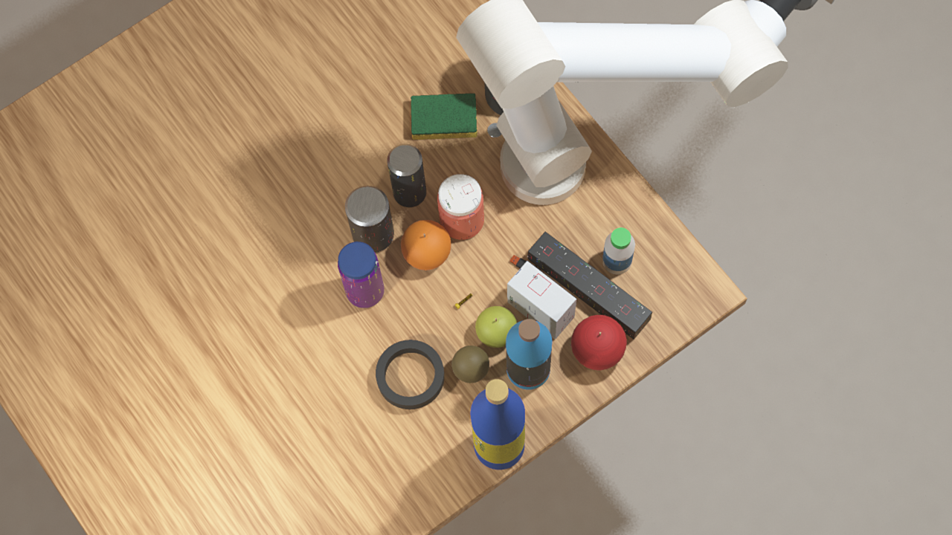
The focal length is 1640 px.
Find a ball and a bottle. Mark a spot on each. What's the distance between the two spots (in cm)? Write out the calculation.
Ball: pixel (470, 364), depth ≈ 243.1 cm
Bottle: pixel (528, 354), depth ≈ 233.2 cm
Difference in the image plane ≈ 8.5 cm
Depth difference = 243.1 - 233.2 = 9.9 cm
Distance = √(difference in the image plane² + depth difference²) = √(8.5² + 9.9²) = 13.0 cm
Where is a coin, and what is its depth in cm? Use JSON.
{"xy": [494, 131], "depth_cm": 261.9}
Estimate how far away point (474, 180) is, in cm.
247.2
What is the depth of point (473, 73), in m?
2.658
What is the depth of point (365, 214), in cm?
244.6
